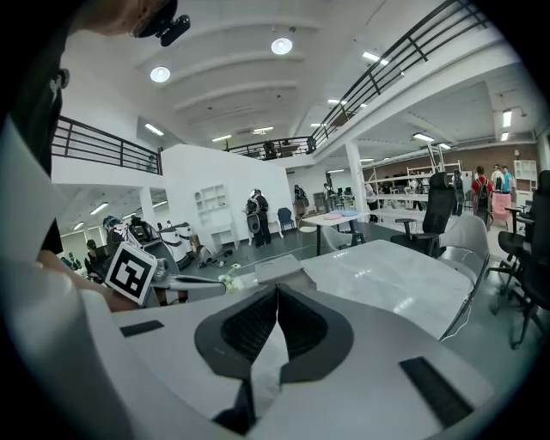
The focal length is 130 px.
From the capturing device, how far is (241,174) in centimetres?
366.3

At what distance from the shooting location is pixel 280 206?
3.980 meters

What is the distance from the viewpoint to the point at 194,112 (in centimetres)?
439.9

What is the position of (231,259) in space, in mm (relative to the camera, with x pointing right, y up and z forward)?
(-1100, -941, 2936)

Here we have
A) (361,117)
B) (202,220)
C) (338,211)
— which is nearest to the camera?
(338,211)

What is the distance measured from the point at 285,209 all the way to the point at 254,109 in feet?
18.745

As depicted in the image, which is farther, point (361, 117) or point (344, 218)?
point (361, 117)

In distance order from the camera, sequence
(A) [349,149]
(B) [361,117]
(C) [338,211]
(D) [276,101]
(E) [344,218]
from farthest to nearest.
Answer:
(D) [276,101], (A) [349,149], (B) [361,117], (C) [338,211], (E) [344,218]

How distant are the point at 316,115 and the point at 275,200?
6.244 meters

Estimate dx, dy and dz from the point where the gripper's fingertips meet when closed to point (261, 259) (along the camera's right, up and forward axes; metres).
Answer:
(-0.327, -0.795, 2.549)

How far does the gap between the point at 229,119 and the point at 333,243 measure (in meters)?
7.764

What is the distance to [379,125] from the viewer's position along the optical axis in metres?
2.044

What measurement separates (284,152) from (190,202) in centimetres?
444.1

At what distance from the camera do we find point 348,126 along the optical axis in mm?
2727

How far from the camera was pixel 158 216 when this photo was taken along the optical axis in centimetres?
454.9

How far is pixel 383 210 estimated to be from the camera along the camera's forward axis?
10.087ft

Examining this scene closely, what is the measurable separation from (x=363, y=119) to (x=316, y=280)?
11.888 ft

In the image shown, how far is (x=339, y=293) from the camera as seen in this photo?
452mm

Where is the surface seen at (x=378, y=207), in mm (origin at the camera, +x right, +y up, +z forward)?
(3019, 371, 3286)

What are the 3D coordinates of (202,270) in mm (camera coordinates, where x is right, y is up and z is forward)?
(-1696, -1139, 2577)

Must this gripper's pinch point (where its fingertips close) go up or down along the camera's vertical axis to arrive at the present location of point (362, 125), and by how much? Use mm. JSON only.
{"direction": "up", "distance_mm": 2311}

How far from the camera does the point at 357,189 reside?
10.741 feet

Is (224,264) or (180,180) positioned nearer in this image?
(224,264)

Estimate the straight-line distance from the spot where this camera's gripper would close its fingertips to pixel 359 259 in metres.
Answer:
0.728

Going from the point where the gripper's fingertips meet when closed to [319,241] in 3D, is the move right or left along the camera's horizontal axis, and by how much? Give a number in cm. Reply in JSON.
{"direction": "right", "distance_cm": 64.4}

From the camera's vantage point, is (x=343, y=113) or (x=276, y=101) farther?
(x=276, y=101)

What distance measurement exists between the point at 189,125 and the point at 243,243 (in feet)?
22.195
